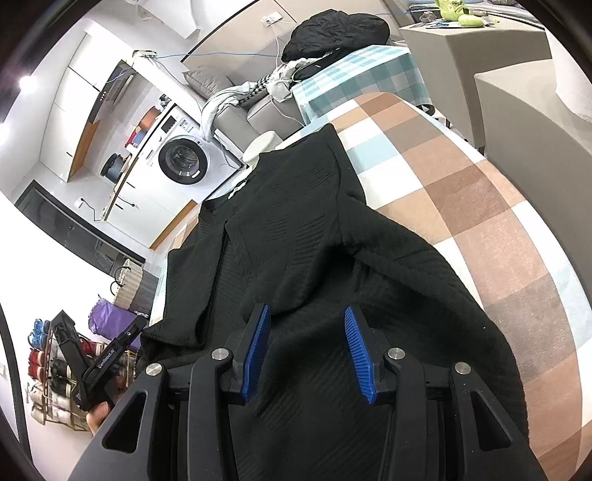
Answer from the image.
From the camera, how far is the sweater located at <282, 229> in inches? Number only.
11.9

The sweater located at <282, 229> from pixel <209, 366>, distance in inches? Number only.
9.5

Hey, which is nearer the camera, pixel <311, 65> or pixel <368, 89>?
pixel <368, 89>

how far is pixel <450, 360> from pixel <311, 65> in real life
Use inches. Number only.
64.7

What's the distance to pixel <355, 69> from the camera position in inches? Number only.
33.1

